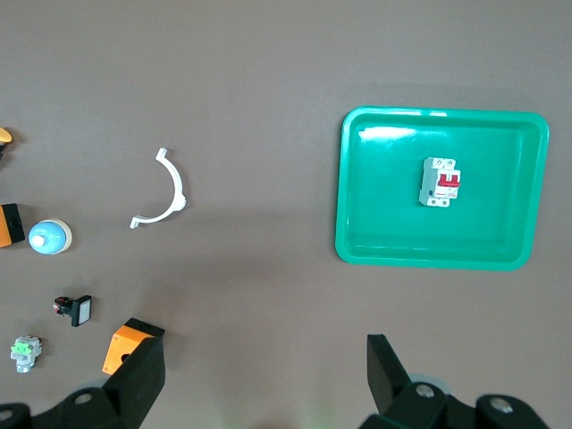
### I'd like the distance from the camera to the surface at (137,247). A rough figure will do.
About 0.64 meters.

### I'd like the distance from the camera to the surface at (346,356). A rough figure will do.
About 0.66 meters.

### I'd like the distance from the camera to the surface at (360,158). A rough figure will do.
About 0.59 meters.

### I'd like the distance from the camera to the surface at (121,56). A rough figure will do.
About 0.58 meters.

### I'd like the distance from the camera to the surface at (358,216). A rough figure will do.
About 0.61 meters.

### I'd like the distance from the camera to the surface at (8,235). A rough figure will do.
About 0.61 meters.

